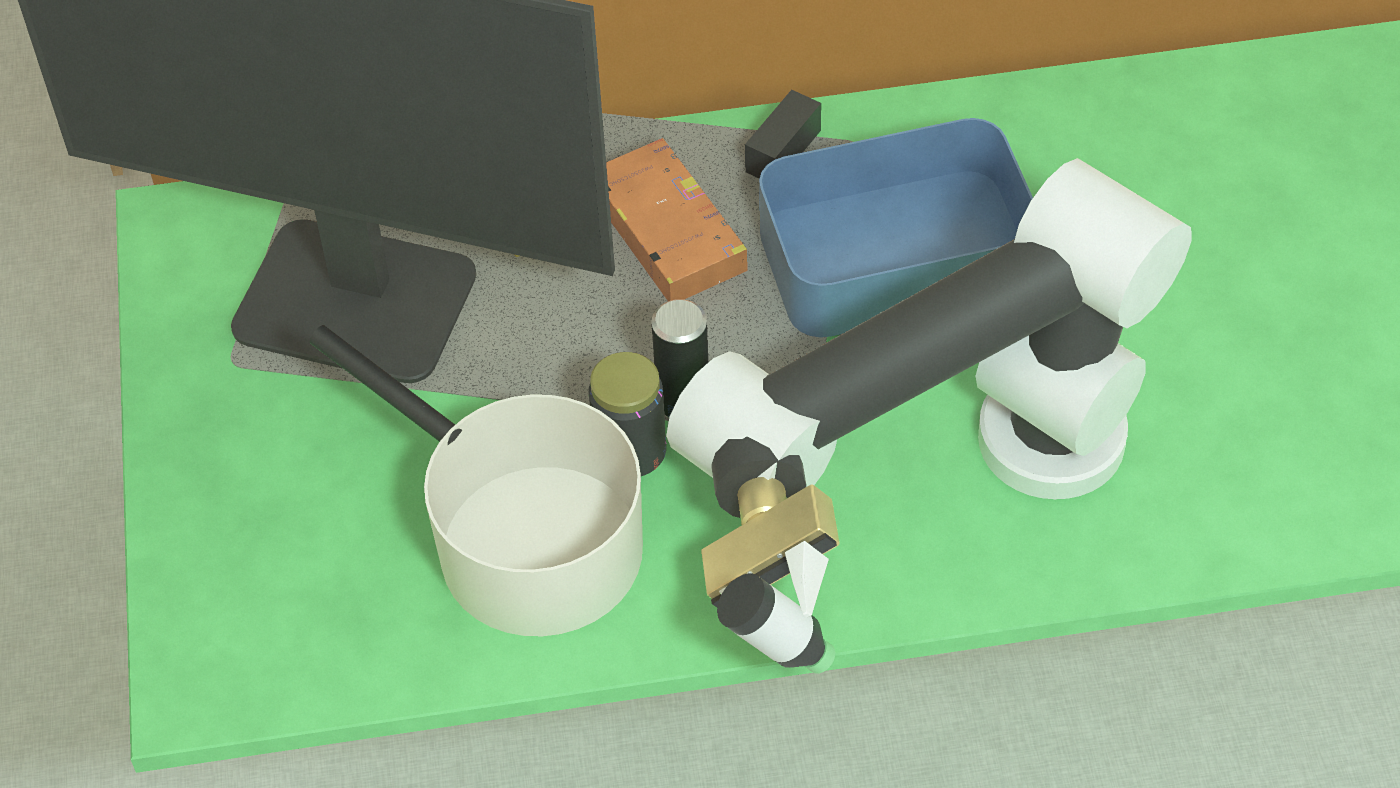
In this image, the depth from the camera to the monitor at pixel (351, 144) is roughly 8.1ft.
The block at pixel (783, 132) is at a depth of 9.0ft.
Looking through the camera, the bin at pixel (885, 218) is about 9.0ft away.
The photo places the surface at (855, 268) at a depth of 8.8ft.
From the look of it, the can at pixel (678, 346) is 8.1ft from the camera.
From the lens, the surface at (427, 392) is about 8.6ft away.
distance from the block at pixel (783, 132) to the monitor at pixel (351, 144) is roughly 1.7ft
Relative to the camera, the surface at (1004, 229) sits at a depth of 8.9ft.
